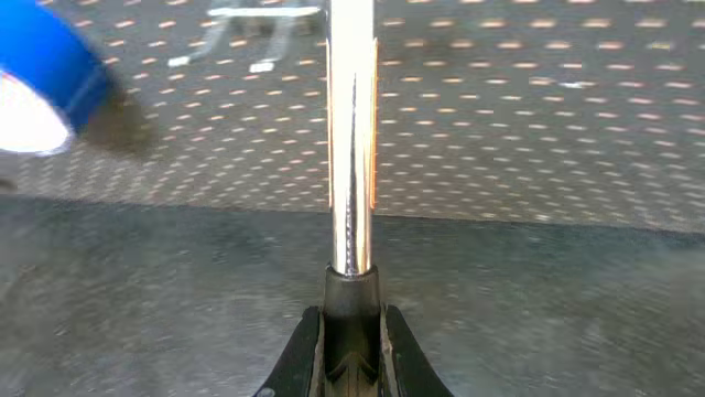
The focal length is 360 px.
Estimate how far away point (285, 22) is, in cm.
19.1
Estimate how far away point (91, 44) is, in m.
0.218
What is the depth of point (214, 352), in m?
0.337
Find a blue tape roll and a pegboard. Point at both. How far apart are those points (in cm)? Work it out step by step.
Blue tape roll: pixel (47, 60), depth ~ 20.4 cm
Pegboard: pixel (542, 130), depth ~ 24.7 cm
Difference across the image ~ 30.6 cm
Depth difference = 24.7 - 20.4 = 4.3 cm
Straight-line distance = sqrt(difference across the image**2 + depth difference**2) = sqrt(30.6**2 + 4.3**2) = 30.9 cm
